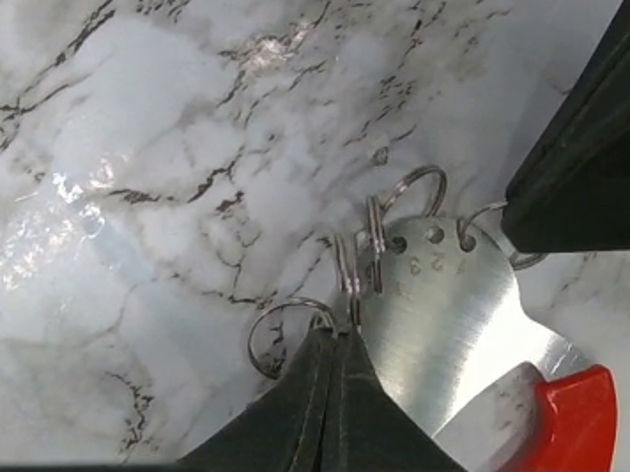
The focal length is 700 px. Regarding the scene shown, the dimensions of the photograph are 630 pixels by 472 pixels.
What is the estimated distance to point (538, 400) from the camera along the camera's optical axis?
177 mm

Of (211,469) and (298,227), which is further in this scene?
(298,227)

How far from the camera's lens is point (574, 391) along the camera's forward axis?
17.5 cm

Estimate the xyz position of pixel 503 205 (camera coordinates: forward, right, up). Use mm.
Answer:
(172, 48, 8)

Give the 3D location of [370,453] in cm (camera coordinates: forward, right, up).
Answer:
(8.2, 0.7, -2.6)

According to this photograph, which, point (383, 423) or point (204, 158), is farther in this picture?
point (204, 158)

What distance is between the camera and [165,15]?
0.16 metres

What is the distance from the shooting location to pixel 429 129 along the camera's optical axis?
168 millimetres

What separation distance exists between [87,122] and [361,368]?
0.273 ft

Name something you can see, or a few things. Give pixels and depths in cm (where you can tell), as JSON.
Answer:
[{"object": "steel plate", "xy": [450, 315], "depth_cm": 17.0}, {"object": "split rings", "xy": [397, 207]}]

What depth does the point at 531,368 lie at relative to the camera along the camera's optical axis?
17.6 centimetres

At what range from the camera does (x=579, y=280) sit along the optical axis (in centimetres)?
17.8

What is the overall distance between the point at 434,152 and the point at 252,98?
4.6 cm

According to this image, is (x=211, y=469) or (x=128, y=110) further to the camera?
(x=128, y=110)

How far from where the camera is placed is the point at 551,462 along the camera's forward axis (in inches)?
6.84

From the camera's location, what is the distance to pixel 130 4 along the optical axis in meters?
0.16

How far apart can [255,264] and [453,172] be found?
0.05 metres
